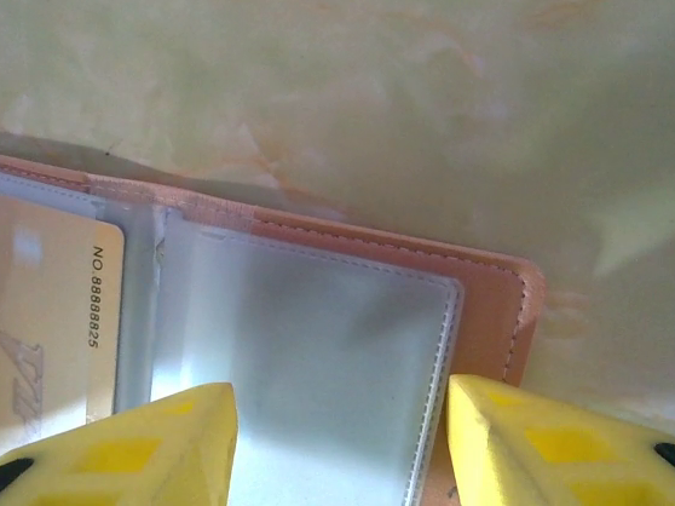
the gold card near (32, 337) lateral side ... left
fingertip plane to the gold card near (32, 337) ... 26 millimeters
